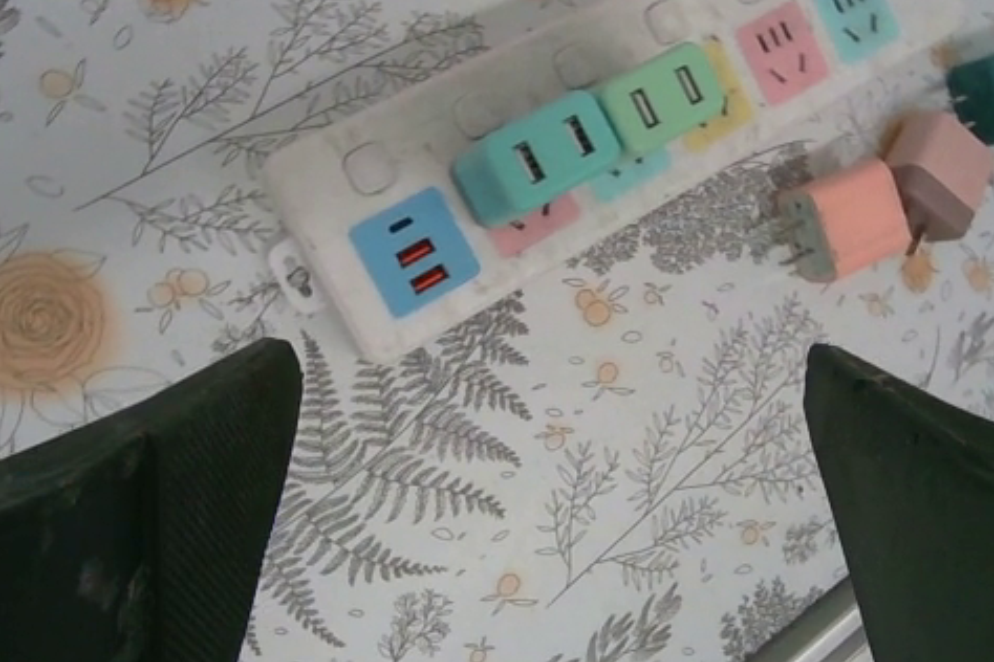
Query: If a strip of tape covers one side edge of the picture far enough to hide the power strip but not the green plug at [659, 97], which edge is it on: right or left?
Result: left
Query: In the camera's view, which way would the power strip need to slide to line up with the green plug at [659, 97]: right or left?
Result: right
